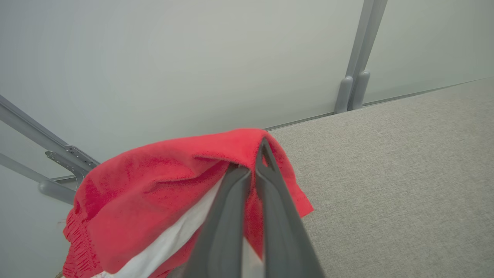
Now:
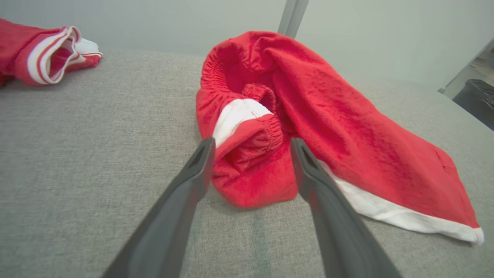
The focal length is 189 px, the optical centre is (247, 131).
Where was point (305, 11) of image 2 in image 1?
[386, 16]
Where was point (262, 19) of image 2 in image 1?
[336, 43]
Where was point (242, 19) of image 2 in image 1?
[315, 50]
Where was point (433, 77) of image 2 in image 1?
out of view
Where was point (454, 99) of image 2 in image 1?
out of view
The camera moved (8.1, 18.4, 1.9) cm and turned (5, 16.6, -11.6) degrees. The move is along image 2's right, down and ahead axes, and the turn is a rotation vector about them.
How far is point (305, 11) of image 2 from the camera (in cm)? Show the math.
In image 1: (386, 16)
Lens distortion: small
With the camera's turn undone = (386, 16) rotated by (-5, -16.6, 11.6) degrees = (326, 72)
Disparity in y = 72 - 11 = 61 px
Pixels from centre = 72 - 131 = -59 px
Depth = (focal length · move down - pixels from centre · move ahead) / disparity = (189 · 18.4 - (-59) · 1.9) / 61 = (3477.6 - (-112.1)) / 61 = 3589.7 / 61 = 58.8 cm
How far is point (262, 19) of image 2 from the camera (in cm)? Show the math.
In image 1: (336, 43)
Lens distortion: small
With the camera's turn undone = (336, 43) rotated by (-5, -16.6, 11.6) degrees = (286, 81)
Disparity in y = 81 - 19 = 62 px
Pixels from centre = 81 - 131 = -50 px
Depth = (focal length · move down - pixels from centre · move ahead) / disparity = (189 · 18.4 - (-50) · 1.9) / 62 = (3477.6 - (-95)) / 62 = 3572.6 / 62 = 57.6 cm
